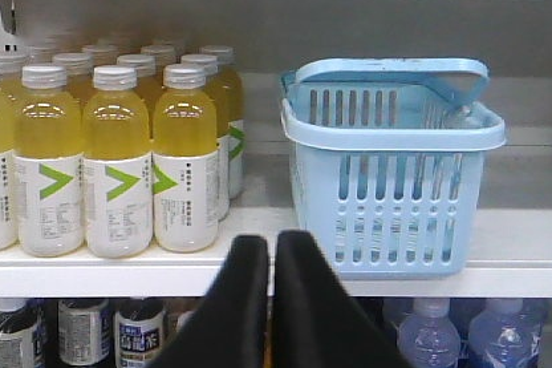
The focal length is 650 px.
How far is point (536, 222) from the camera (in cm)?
75.1
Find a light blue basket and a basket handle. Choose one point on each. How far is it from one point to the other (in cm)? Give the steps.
Light blue basket: pixel (390, 140), depth ≈ 55.1 cm
Basket handle: pixel (400, 68), depth ≈ 56.5 cm
Gap across the image ≈ 6.2 cm
Depth gap = 56.5 − 55.1 = 1.4 cm
Straight-line distance = √(gap across the image² + depth gap²) = √(6.2² + 1.4²) = 6.4 cm
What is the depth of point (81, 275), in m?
0.628
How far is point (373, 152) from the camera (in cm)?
56.4
